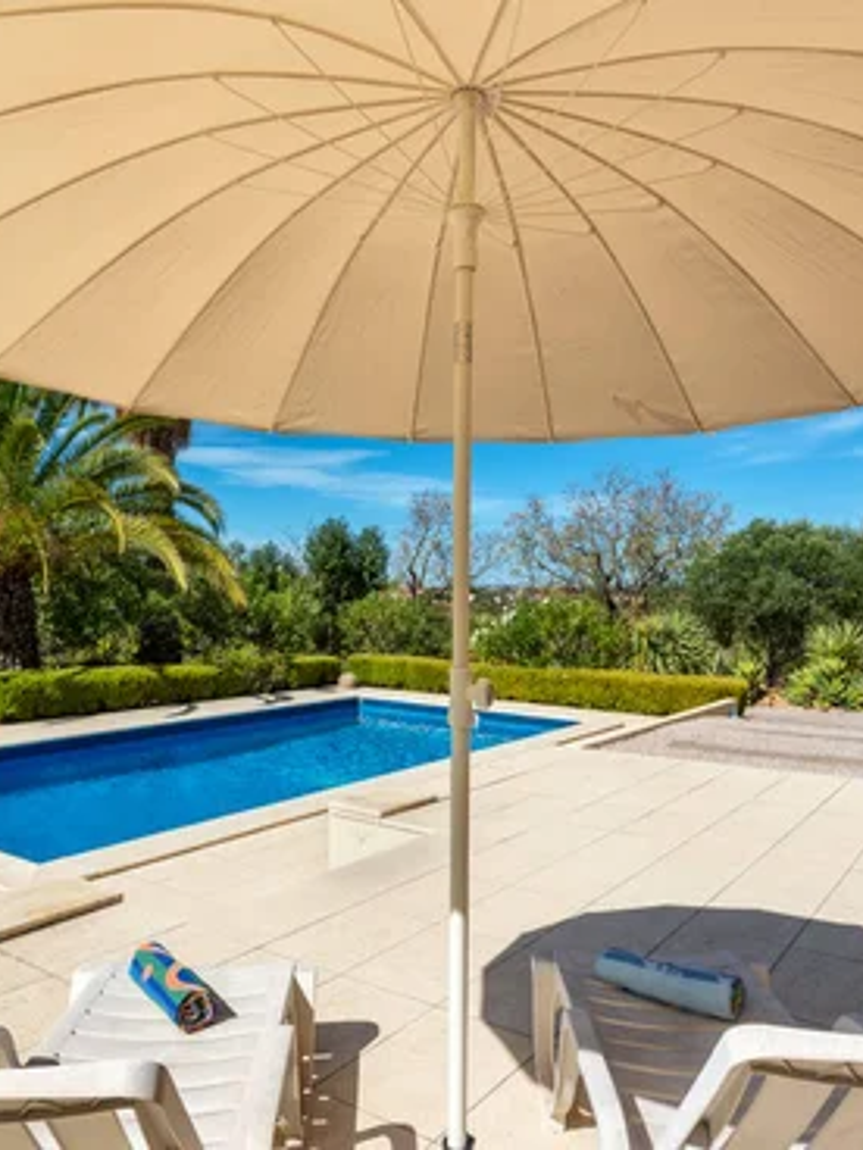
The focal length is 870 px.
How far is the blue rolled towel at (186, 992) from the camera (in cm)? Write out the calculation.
Edge pixels: (136, 948), (214, 1025)
True size ≈ 33.8 cm
Size in the image = sqrt((214 - 136)^2 + (1025 - 948)^2) = 110 px
Distance = focal length * true size / size in the image = 870 * 33.8 / 110 = 267.3 cm
